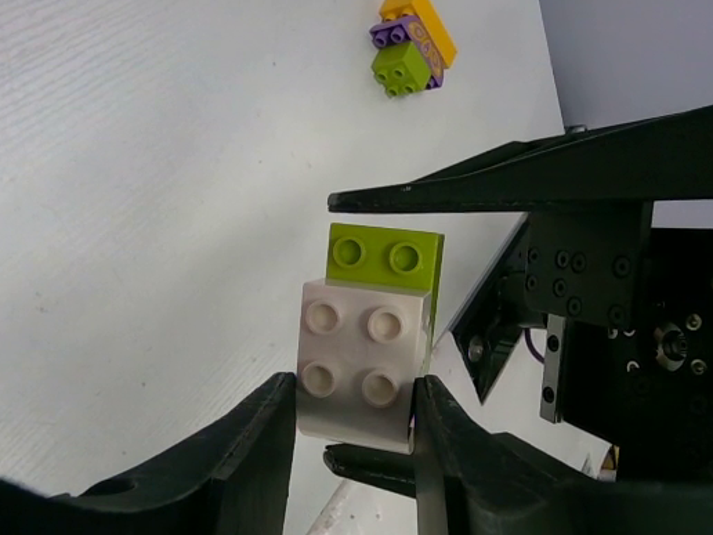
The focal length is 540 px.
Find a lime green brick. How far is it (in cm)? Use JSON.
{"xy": [401, 71], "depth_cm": 39.6}
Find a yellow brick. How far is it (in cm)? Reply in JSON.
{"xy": [393, 8], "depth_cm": 40.0}
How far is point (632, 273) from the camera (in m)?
0.158
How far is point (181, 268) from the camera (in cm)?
31.4
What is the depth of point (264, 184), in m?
0.350
